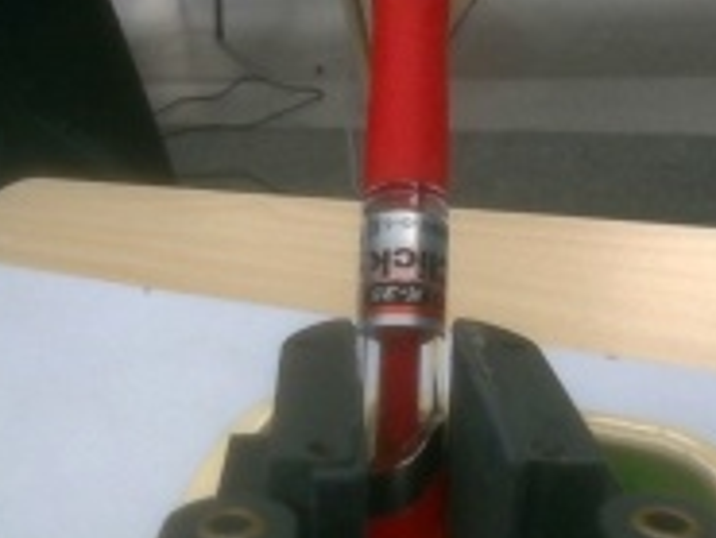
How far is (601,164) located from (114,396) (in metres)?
1.325

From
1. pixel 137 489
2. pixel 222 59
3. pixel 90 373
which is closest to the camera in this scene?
pixel 137 489

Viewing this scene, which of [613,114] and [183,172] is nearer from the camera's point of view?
[613,114]

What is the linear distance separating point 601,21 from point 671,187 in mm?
643

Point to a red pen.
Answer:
(408, 160)

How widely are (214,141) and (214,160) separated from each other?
78 mm

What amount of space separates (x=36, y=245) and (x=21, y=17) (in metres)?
0.974

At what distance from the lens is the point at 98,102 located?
1.417 metres

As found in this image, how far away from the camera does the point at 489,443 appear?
0.080 metres

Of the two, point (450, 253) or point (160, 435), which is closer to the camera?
point (160, 435)

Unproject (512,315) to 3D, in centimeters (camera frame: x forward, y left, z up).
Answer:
(33.6, -6.1, -1.9)

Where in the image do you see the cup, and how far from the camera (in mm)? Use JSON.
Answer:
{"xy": [686, 458], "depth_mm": 116}

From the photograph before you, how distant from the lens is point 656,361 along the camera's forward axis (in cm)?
30.3

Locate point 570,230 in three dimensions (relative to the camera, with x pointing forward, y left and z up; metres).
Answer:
(0.371, -0.092, 0.016)

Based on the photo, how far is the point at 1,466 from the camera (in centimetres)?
30.4

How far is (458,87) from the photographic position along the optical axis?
183.9cm

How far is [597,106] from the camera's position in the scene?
1.657m

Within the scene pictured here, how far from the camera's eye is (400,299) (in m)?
0.094

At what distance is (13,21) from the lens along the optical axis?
4.216 feet
